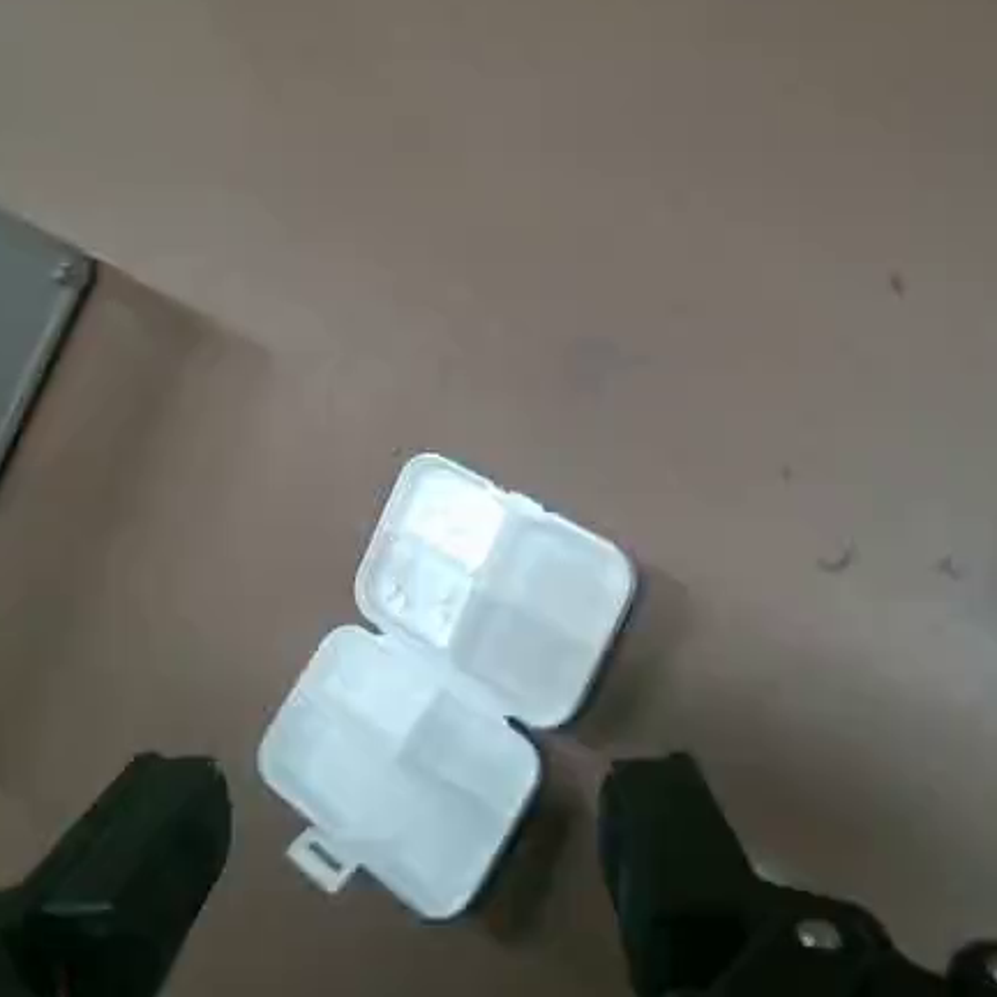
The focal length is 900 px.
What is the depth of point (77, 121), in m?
0.544
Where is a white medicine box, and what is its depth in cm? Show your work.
Position in the image: (495, 601)
Opposite edges: (335, 889), (535, 503)
Span in pixels = √((535 - 335)² + (889 - 503)²) = 435 px
Real span ≈ 16.2 cm
Distance = focal length · real span / span in pixels = 900 · 16.2 / 435 = 33.5 cm
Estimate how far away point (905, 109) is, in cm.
33.1
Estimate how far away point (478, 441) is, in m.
0.382
